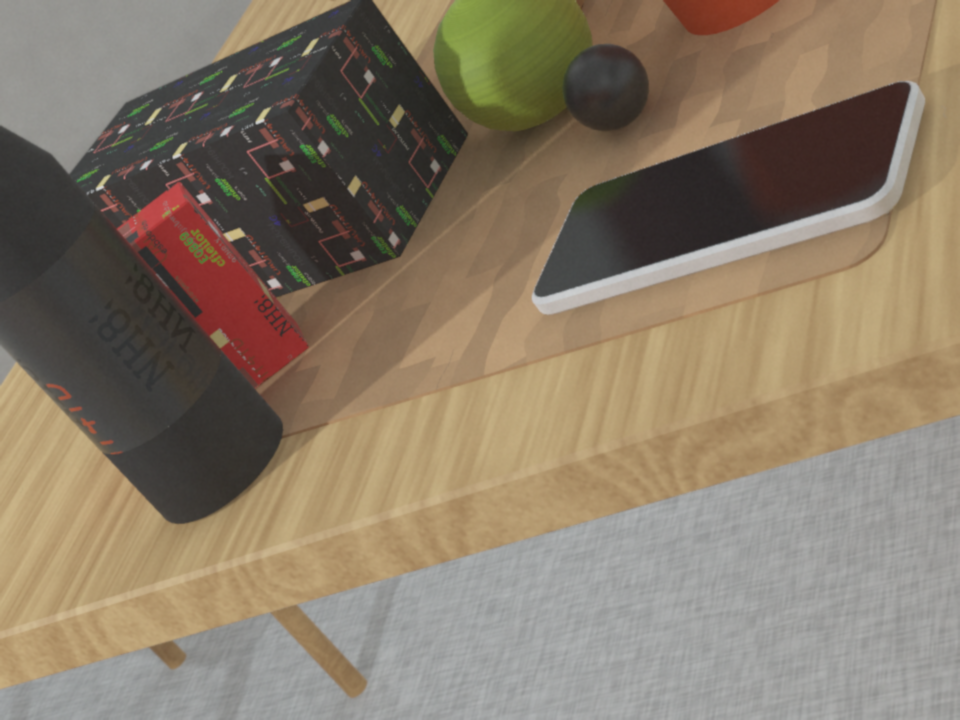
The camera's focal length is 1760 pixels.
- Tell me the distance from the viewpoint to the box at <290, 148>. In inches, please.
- ~28.5 inches
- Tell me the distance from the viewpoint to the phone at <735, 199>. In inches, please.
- ~23.7 inches
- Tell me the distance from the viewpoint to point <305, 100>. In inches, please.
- ~28.4 inches
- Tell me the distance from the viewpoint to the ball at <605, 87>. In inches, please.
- ~27.3 inches
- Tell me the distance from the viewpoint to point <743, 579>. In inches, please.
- ~70.6 inches
